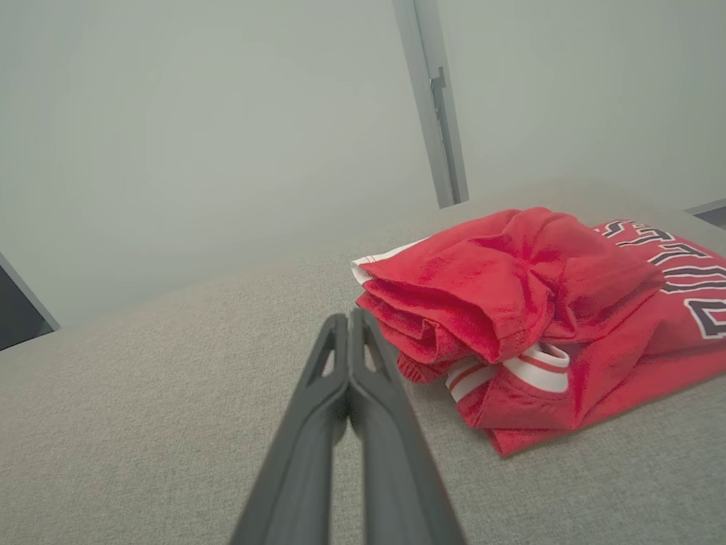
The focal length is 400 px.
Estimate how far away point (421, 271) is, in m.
0.270
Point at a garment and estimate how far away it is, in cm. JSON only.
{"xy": [553, 321], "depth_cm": 22.7}
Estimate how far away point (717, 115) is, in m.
0.736
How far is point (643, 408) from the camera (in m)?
0.211
